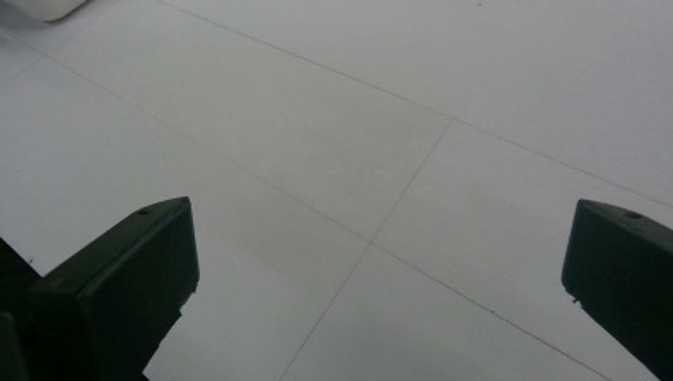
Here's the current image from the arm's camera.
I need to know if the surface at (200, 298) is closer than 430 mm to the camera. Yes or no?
yes

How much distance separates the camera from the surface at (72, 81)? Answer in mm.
281 mm

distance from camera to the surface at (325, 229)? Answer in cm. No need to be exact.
20 cm

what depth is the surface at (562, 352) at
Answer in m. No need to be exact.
0.15 m

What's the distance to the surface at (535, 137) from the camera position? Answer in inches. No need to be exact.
8 in

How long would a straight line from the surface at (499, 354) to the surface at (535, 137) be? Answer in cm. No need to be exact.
12 cm

